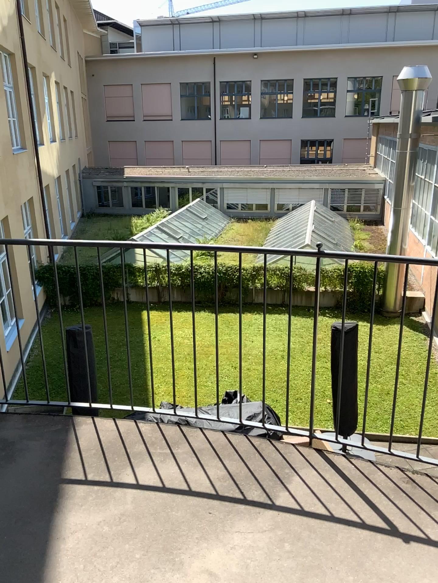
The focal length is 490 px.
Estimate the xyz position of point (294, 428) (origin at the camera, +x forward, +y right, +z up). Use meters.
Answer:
(2.56, 0.40, -0.76)

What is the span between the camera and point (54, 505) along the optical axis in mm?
2105

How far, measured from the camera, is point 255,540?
75.7 inches

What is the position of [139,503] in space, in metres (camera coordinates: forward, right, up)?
(2.12, -0.34, -0.95)

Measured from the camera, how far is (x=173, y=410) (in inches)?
109

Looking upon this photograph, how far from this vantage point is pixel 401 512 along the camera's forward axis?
2021mm

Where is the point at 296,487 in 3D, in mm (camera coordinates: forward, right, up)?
(2178, 352, -908)

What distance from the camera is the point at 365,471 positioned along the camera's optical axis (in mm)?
2266

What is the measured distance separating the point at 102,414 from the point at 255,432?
2.85 ft

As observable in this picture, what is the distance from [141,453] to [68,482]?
0.37 meters

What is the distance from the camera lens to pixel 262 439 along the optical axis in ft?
8.21

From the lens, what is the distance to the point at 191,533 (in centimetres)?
196

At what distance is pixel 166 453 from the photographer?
95.6 inches

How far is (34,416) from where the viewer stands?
9.03ft
